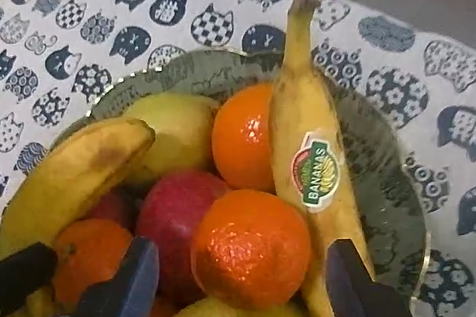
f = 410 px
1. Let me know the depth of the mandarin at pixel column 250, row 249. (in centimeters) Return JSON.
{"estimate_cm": 14.5}
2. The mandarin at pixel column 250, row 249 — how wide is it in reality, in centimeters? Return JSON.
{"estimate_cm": 4.6}
